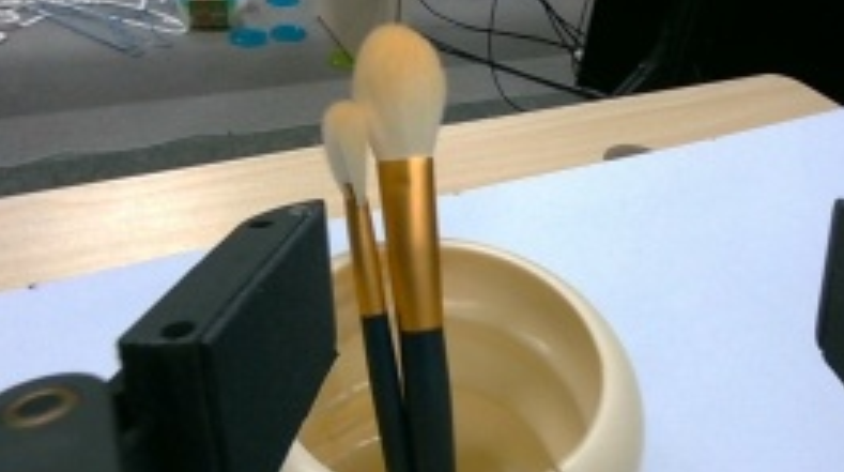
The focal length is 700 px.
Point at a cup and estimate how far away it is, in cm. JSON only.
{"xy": [543, 377], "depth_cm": 20.7}
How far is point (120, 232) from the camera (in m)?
0.349
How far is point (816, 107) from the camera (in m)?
0.600
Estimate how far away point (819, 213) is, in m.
0.429
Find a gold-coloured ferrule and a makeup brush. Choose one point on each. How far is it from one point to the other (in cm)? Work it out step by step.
Gold-coloured ferrule: pixel (402, 174), depth: about 18.1 cm
Makeup brush: pixel (396, 69), depth: about 17.9 cm
Difference across the image: about 2.7 cm
Depth difference = 18.1 - 17.9 = 0.2 cm
Distance = sqrt(difference across the image^2 + depth difference^2) = sqrt(2.7^2 + 0.2^2) = 2.7 cm
